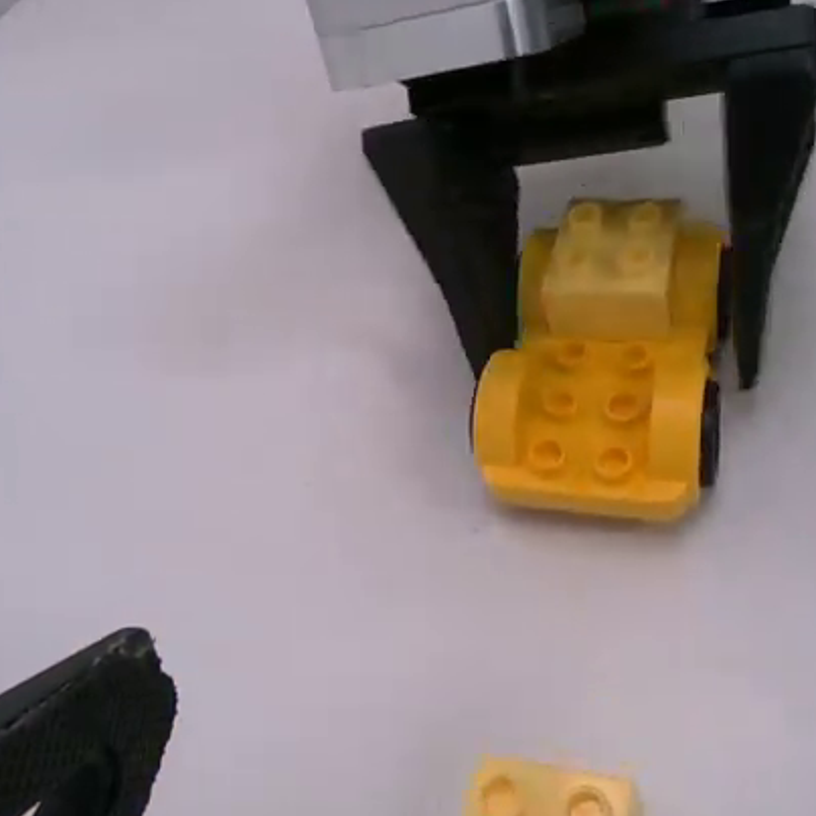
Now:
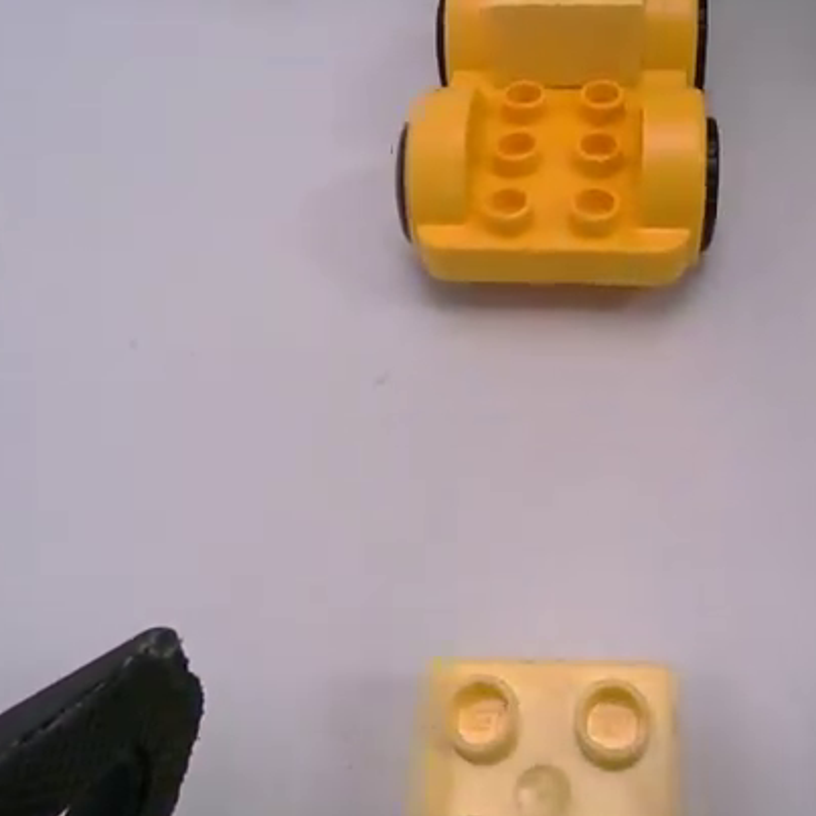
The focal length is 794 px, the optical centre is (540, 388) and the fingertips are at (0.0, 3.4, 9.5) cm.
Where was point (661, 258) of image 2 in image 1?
[664, 504]
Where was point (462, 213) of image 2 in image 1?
[513, 460]
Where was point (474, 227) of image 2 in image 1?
[522, 471]
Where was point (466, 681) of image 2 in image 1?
[491, 776]
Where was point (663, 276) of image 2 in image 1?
[668, 515]
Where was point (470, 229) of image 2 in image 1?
[519, 472]
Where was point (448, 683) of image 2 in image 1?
[480, 775]
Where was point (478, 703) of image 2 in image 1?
[498, 792]
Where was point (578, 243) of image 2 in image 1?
[600, 490]
